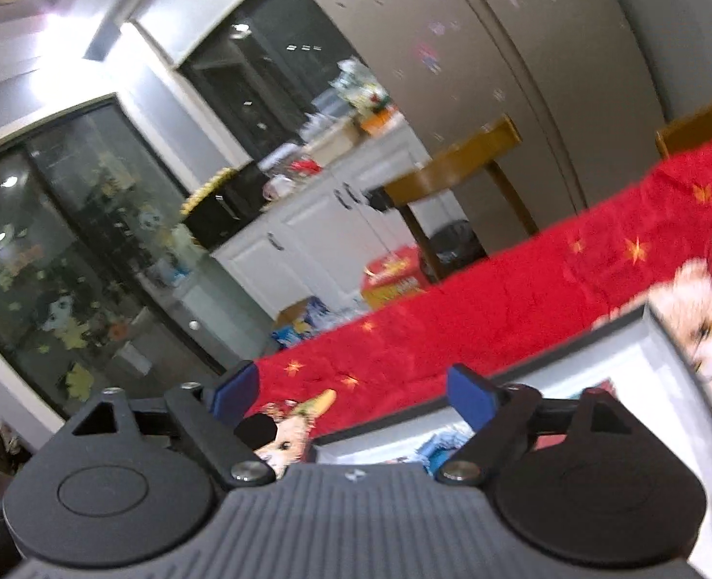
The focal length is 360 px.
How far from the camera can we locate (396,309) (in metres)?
0.47

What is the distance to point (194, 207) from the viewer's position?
71.30 inches

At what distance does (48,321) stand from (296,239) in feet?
4.26

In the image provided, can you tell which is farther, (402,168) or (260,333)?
(260,333)

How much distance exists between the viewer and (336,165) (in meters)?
1.57

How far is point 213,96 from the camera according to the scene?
187.3 centimetres

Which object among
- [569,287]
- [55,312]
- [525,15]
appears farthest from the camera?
[55,312]

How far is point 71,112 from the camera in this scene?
1.41 metres

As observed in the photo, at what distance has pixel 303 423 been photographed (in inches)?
16.15

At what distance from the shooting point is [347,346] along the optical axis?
0.47 m

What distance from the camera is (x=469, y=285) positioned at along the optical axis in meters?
0.41

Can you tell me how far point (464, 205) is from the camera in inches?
48.13

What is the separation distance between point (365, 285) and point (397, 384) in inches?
53.35

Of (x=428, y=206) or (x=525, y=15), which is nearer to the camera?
(x=525, y=15)

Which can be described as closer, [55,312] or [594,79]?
[594,79]

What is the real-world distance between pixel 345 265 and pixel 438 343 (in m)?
1.52

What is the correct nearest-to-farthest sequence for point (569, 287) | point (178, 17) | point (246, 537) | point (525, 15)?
point (246, 537)
point (569, 287)
point (525, 15)
point (178, 17)

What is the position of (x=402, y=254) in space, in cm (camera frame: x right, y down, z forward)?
(22.1, -17.0, 172.8)

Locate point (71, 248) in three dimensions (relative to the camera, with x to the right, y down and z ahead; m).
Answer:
(-1.389, -0.189, 1.350)

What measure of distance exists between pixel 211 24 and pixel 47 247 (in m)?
1.50

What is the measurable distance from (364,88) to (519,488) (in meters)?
1.76

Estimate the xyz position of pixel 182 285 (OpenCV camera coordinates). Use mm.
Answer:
(-1009, -21, 1945)

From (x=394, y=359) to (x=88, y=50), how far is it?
2696 millimetres
